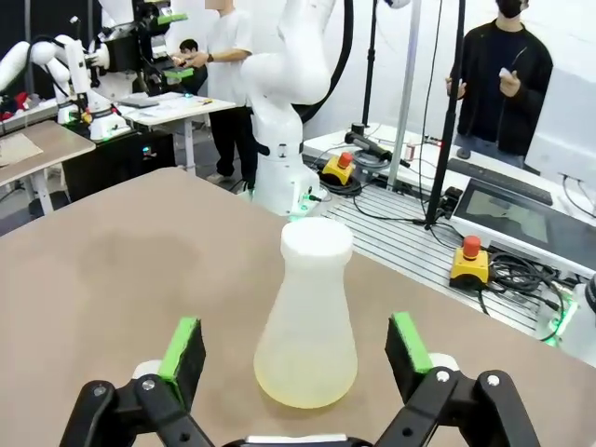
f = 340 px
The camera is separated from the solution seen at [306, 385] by 11 inches.
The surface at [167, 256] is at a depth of 19 inches.
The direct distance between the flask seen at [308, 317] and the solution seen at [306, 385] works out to 3 inches.
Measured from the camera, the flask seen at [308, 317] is 9 inches away.
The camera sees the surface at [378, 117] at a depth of 108 inches.
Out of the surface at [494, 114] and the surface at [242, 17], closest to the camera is the surface at [494, 114].
